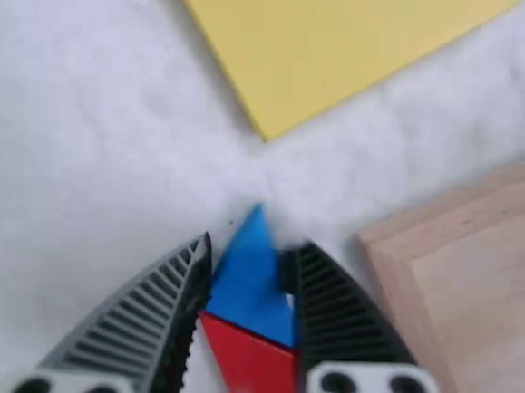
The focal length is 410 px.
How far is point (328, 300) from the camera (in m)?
0.098
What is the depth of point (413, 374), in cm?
7.6
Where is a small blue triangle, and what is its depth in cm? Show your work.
Position in the image: (247, 298)
Edges: (212, 292), (277, 275)
Size in the image = √((277 - 212)² + (292 - 275)²) = 67 px
True size ≈ 1.9 cm
Distance from the camera = focal length × true size / size in the image = 410 × 1.9 / 67 = 11.6 cm
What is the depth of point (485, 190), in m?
0.113
